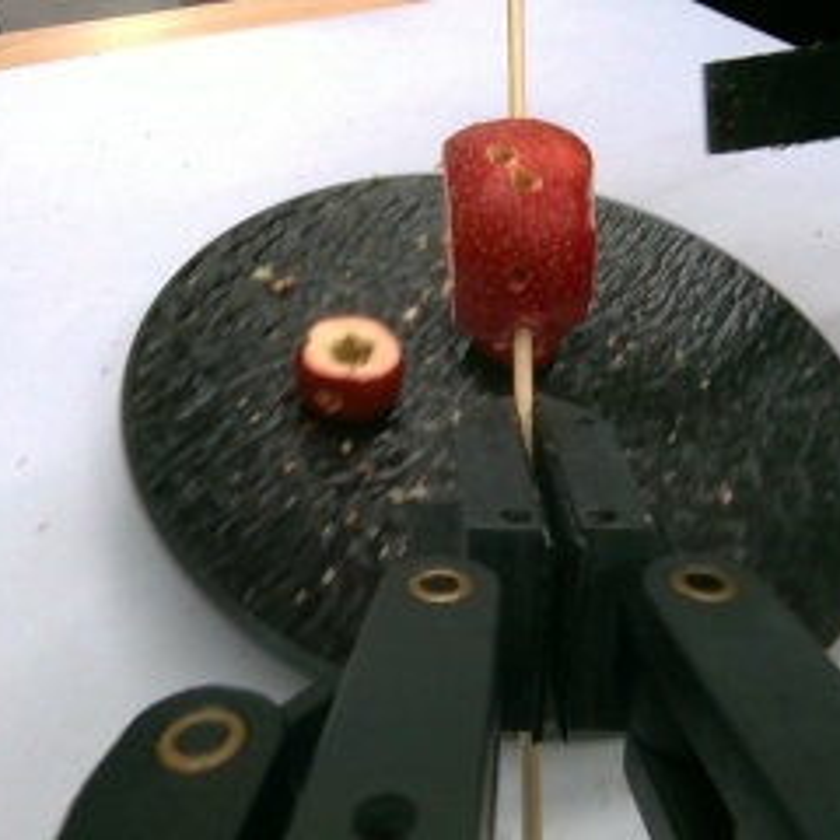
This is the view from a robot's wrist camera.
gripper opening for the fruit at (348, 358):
27 mm
